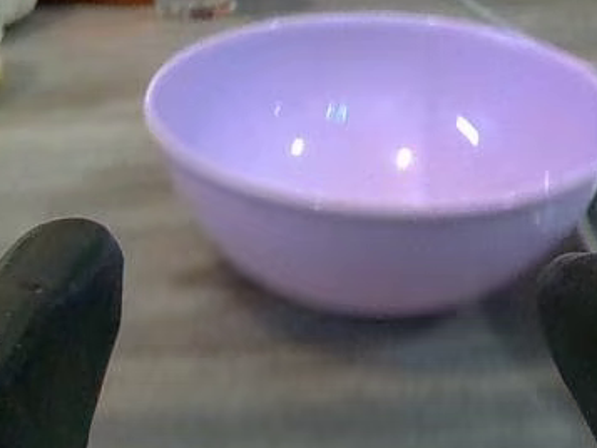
[request] Can you see whether point <502, 146> or point <330, 271> is farther from the camera?
[reply] That's point <502, 146>.
[request] Tell me the distance from the camera to point <154, 378>.
[reply] About 191mm from the camera.
[request] am i right that point <335, 39> is further from camera than point <4, 341>
True or false?
[reply] True.
[request] How much more depth does point <40, 9> have than point <393, 161>?
[reply] Just about 228mm.
